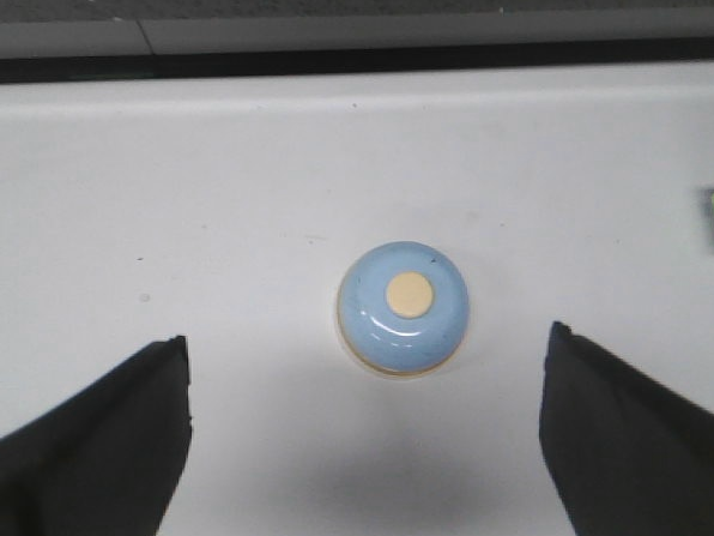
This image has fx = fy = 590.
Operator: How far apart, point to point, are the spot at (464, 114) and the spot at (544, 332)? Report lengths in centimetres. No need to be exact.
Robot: About 12 centimetres
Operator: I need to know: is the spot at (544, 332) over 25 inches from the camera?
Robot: No
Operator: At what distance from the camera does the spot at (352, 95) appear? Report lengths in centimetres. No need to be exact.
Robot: About 31 centimetres
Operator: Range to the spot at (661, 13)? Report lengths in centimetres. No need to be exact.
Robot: About 29 centimetres
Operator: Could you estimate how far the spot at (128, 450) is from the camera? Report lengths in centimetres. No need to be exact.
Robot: About 9 centimetres
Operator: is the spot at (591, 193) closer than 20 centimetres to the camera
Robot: No
